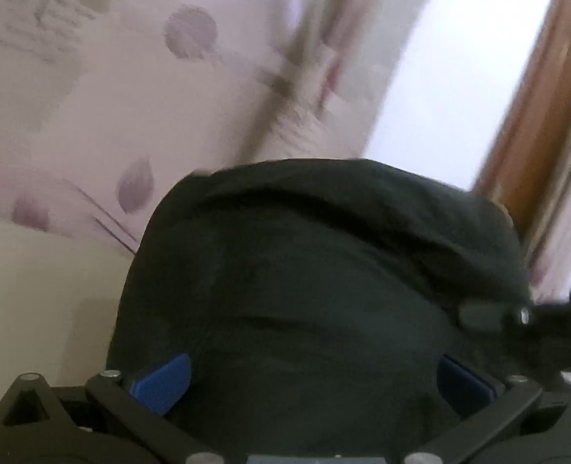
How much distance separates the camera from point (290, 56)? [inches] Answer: The camera is 20.8 in from point (290, 56).
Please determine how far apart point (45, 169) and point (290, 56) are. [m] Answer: About 0.384 m.
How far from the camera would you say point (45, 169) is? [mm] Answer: Close to 406 mm.
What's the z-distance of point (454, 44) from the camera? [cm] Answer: That's 73.6 cm.
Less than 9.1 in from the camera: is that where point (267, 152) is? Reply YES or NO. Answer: NO
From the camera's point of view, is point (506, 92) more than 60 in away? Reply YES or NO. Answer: NO
